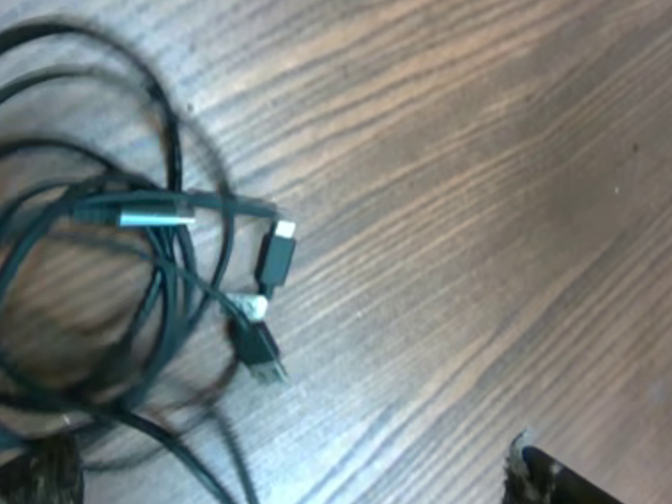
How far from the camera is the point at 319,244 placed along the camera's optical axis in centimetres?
25.1

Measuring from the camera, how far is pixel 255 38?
0.233m

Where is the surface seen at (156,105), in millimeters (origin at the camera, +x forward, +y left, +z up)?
(221, 70, 57)

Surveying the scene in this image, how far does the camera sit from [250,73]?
0.765 feet

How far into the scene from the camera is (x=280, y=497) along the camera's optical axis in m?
0.254

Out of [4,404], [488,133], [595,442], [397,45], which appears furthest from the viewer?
[595,442]

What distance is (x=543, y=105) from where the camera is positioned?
0.289 m

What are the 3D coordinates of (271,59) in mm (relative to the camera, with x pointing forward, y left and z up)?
(236, 27, 79)

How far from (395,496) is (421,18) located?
0.223 m

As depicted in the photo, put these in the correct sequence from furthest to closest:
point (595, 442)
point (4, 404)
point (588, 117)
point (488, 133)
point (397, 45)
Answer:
point (595, 442) → point (588, 117) → point (488, 133) → point (397, 45) → point (4, 404)

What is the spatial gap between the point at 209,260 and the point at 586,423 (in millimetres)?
225

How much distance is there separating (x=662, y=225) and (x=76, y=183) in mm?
299

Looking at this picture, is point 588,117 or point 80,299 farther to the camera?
point 588,117

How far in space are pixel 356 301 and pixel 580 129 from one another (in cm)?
14.7

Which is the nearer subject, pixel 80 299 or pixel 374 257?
pixel 80 299

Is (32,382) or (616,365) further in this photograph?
(616,365)

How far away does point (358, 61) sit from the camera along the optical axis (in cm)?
25.0

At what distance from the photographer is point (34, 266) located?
20.9 cm

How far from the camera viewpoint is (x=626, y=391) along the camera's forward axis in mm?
327

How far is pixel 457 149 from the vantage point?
0.273 meters

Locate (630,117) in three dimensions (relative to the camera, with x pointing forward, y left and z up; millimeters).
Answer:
(310, -153, 70)

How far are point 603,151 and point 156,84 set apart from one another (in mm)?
224

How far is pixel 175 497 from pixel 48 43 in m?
0.187
